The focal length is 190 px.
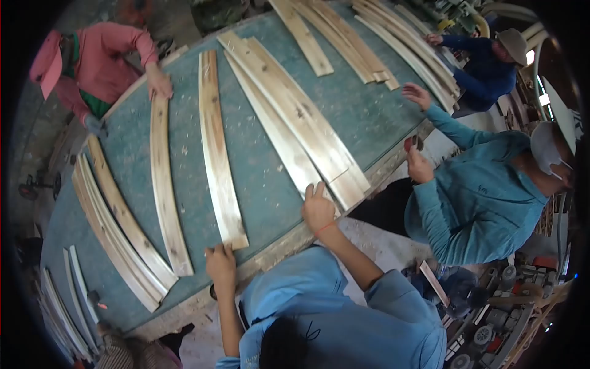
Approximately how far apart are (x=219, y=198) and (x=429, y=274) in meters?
1.531

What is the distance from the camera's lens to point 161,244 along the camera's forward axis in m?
0.483

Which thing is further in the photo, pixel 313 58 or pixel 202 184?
pixel 313 58

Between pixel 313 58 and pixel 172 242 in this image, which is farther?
pixel 313 58

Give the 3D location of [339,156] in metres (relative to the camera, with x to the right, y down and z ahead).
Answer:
(0.109, -0.079, 0.513)

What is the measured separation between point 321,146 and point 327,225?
216 mm

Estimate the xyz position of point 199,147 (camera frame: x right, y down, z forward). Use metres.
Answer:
(-0.318, -0.118, 0.534)

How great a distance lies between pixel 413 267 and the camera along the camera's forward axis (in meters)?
1.502

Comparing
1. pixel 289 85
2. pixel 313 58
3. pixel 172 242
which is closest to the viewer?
pixel 172 242

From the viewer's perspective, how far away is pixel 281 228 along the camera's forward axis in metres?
0.516

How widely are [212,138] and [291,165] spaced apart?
25.2 cm

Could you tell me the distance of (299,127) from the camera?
0.512 metres

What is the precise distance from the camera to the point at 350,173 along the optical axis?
528 mm

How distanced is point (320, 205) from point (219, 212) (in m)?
0.279

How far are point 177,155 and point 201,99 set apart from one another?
0.203 m

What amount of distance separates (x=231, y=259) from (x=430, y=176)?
57.5cm

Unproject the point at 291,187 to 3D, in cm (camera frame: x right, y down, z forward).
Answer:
(-2.3, 0.6, 54.7)

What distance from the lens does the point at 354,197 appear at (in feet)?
1.670

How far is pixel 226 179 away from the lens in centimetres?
50.3

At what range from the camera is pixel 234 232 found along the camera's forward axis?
0.487 m

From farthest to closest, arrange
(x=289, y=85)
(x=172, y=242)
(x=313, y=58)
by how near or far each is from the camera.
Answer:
(x=313, y=58)
(x=289, y=85)
(x=172, y=242)

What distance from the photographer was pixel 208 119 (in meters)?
0.518

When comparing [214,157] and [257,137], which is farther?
[257,137]
